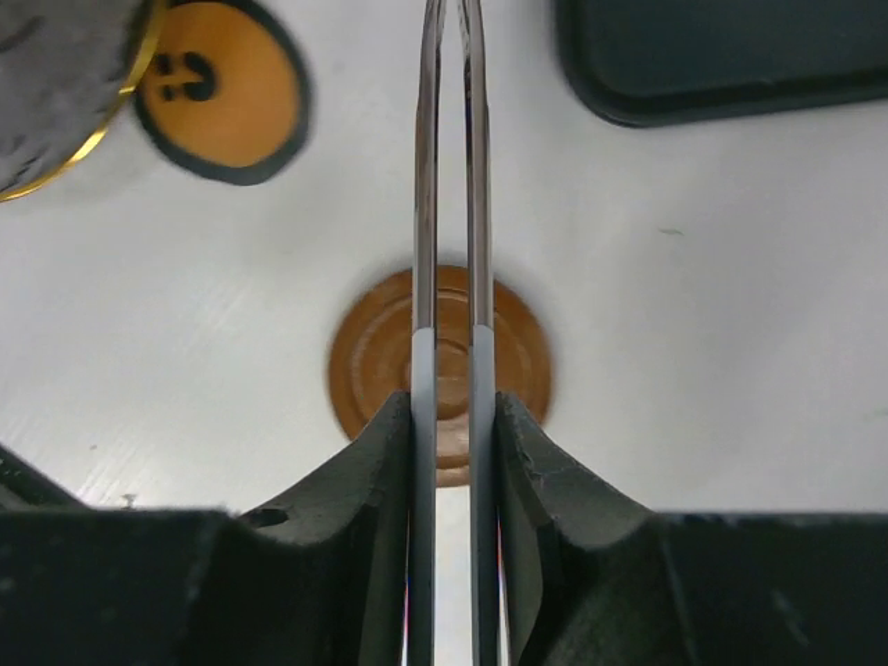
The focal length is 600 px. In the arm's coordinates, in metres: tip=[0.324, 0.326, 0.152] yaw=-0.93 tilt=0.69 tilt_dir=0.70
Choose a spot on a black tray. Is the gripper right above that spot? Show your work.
Black tray: at (669, 61)
Spot straight below the gripper: (472, 315)
Error right in the image: about 0.085 m
Error up in the image: about 0.110 m
Image right, in the arm's axes = (cos(yaw), sin(yaw)) = (cos(-0.93), sin(-0.93)) = (0.598, -0.802)
Image up, in the arm's axes = (-sin(yaw), cos(yaw)) = (0.802, 0.598)
Move = error right * image right + error up * image up = 0.085 * (0.598, -0.802) + 0.110 * (0.802, 0.598) = (0.139, -0.002) m
New position = tip + move = (0.324, 0.326) + (0.139, -0.002) = (0.463, 0.324) m
Distance to move = sqrt(0.139^2 + (-0.002)^2) = 0.139 m
Lined up (within 0.02 m)? 0.139 >= 0.02, so no
